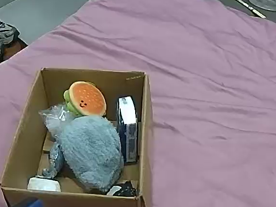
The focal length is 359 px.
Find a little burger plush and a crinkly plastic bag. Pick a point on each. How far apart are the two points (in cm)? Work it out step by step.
Little burger plush: at (87, 98), depth ≈ 48.1 cm
Crinkly plastic bag: at (55, 117), depth ≈ 48.3 cm
Difference in the image plane ≈ 5.3 cm
Depth difference = 48.3 - 48.1 = 0.2 cm
Distance = √(difference in the image plane² + depth difference²) = √(5.3² + 0.2²) = 5.3 cm
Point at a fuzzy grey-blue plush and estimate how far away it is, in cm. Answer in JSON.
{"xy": [92, 152], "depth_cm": 42.8}
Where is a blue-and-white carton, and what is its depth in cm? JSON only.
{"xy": [129, 126], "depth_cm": 44.6}
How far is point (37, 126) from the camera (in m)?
0.474
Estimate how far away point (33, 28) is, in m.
1.508
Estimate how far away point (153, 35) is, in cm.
71.8
